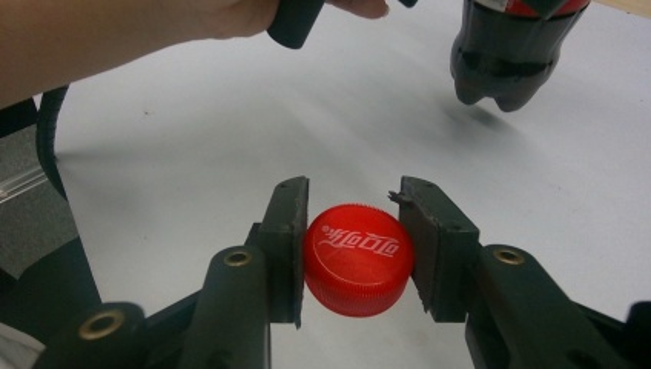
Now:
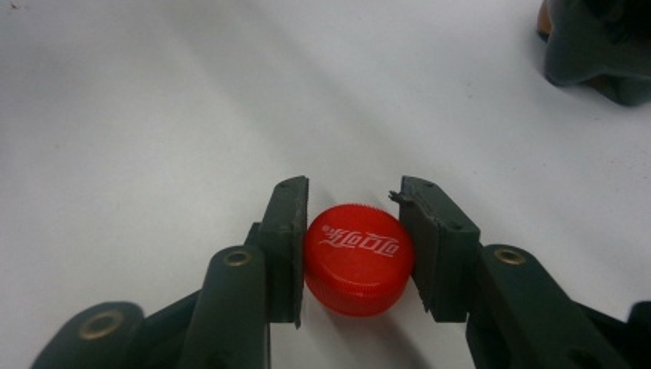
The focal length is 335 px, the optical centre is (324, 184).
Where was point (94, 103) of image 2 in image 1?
[195, 168]
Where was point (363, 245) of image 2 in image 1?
moved
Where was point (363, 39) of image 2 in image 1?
[345, 128]
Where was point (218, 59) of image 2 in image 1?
[264, 141]
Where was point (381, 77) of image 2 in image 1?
[355, 149]
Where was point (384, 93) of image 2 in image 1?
[356, 157]
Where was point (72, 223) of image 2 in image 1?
[189, 230]
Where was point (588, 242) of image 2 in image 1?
hidden
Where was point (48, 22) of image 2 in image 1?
[164, 123]
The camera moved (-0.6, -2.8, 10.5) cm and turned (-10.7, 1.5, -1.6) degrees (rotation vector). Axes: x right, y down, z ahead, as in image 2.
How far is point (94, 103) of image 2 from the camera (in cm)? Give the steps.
Same point in image 1: (195, 168)
Lens distortion: small
Corrected for the turn = (195, 168) rotated by (10.7, -1.5, 1.6) degrees = (182, 100)
Disparity in x = 182 - 94 = 88 px
Pixels from centre = 182 - 324 = -142 px
Depth = (focal length * move right - pixels from centre * move ahead) / disparity = (335 * (-0.6) - (-142) * 10.5) / 88 = (-201 - (-1491)) / 88 = 1290 / 88 = 14.7 cm
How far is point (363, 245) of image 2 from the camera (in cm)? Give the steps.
Same point in image 1: it moved, so can't triangulate
Depth by eye: about 7.4 cm
